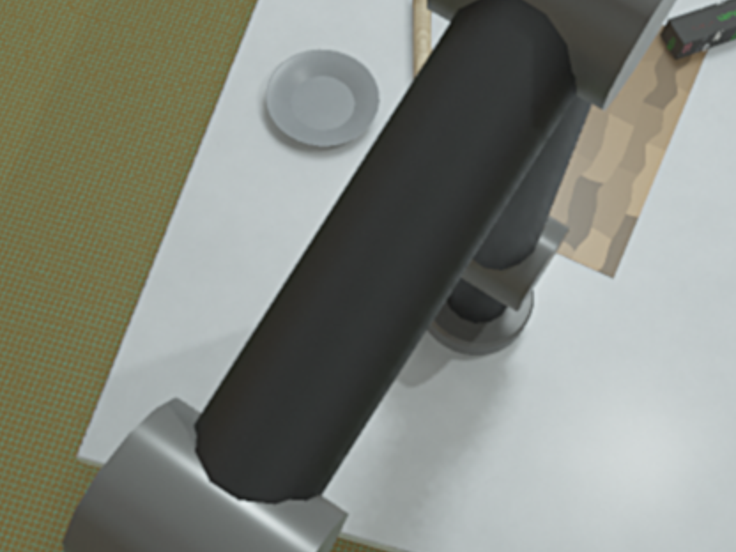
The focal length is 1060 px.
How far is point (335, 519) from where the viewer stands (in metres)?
0.546

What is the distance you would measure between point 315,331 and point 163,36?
1.844 meters

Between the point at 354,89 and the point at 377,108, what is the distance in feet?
0.156

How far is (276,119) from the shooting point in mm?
1325

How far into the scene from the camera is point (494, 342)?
120.7cm

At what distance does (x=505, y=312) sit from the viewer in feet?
4.009

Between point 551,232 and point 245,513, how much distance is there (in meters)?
0.609

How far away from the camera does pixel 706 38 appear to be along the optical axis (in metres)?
1.399

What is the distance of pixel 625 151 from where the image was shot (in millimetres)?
1359

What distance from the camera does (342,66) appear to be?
4.495ft

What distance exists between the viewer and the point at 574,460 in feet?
3.913

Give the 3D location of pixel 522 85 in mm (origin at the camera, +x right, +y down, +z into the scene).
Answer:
(78, -96, 534)

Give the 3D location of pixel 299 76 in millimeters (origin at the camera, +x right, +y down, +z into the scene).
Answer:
(-88, -257, 1365)

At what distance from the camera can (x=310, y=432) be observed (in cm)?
53.5

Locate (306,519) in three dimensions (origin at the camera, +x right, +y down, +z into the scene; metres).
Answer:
(-0.031, 0.123, 0.536)

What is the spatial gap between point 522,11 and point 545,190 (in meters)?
0.300
